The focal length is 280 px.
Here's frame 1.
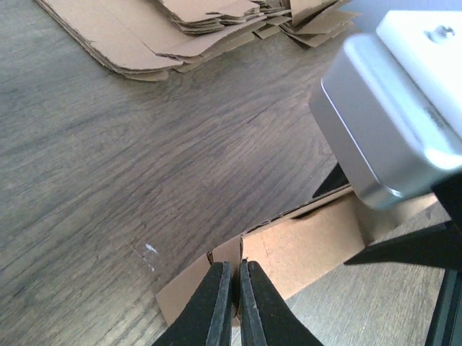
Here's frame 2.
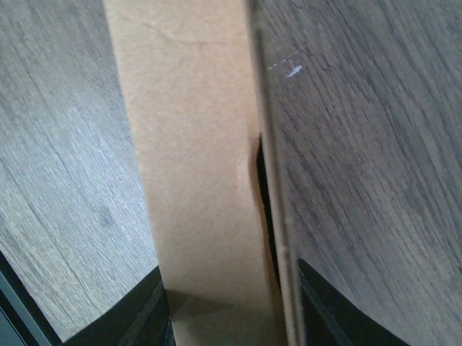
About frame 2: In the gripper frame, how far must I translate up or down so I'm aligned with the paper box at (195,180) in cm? Up by 4.0 cm
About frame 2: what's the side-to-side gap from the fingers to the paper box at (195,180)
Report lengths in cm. Left by 1.0 cm
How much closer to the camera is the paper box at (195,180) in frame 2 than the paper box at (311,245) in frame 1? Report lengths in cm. 6.3 cm
